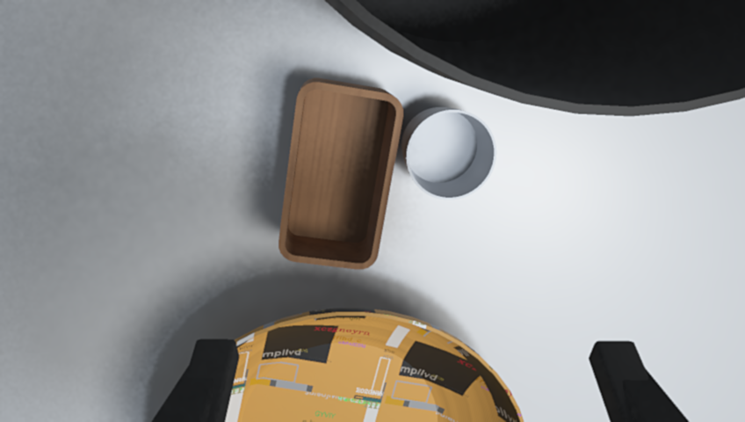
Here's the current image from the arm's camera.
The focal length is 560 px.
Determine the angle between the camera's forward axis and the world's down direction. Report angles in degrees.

17

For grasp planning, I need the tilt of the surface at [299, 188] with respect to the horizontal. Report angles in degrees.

0

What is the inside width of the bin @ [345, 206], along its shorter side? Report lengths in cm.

4

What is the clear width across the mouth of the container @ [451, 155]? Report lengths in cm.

4

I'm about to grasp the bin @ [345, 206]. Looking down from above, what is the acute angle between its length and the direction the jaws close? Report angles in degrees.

81

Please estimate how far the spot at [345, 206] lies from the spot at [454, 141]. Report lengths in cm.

7

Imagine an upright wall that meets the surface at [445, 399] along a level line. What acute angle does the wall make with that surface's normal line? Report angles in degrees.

33

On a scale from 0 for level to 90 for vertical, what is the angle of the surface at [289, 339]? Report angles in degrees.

37

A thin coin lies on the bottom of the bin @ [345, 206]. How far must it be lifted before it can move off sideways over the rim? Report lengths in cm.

3

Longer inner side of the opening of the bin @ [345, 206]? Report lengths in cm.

8

